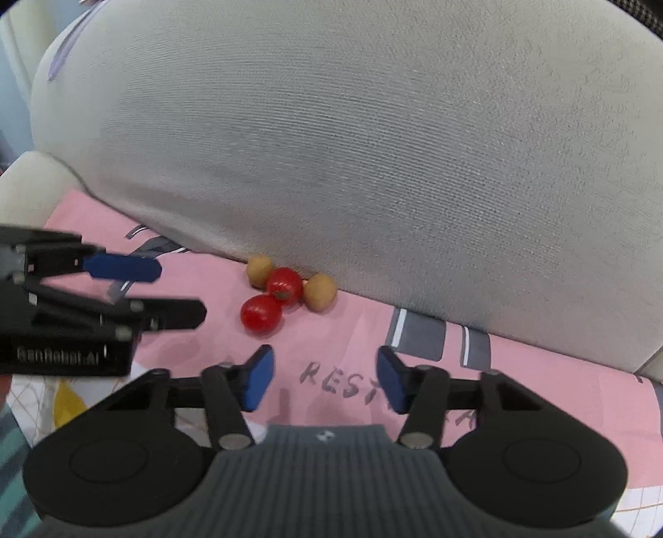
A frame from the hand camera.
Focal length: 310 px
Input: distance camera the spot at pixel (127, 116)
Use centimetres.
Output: 20.6cm
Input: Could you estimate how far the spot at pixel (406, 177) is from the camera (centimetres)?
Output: 17.7cm
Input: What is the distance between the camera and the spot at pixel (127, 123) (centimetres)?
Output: 21.2cm
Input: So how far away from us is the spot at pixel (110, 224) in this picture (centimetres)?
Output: 27.6cm
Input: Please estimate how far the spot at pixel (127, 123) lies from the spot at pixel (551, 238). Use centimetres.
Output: 35.3cm
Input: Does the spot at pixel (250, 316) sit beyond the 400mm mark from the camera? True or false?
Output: false
